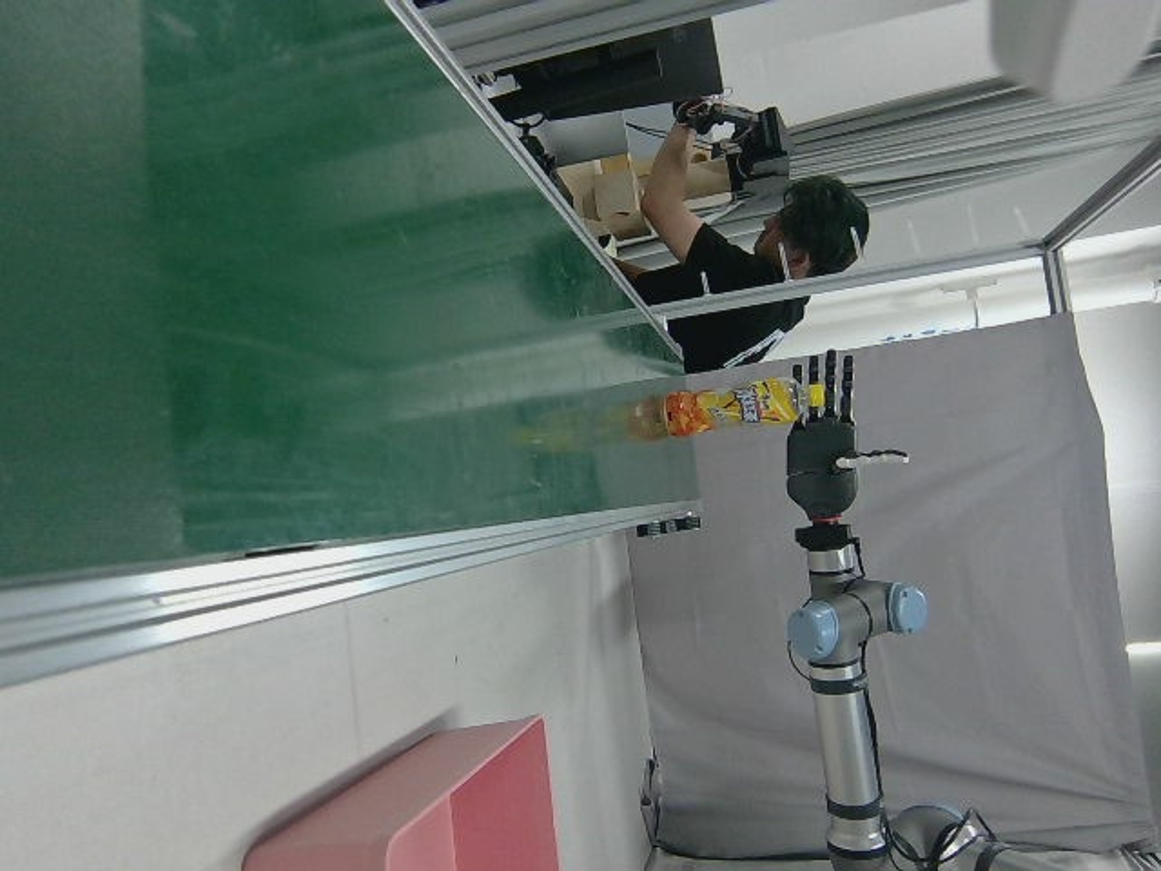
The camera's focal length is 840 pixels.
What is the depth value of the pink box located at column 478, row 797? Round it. Looks like 78 centimetres.
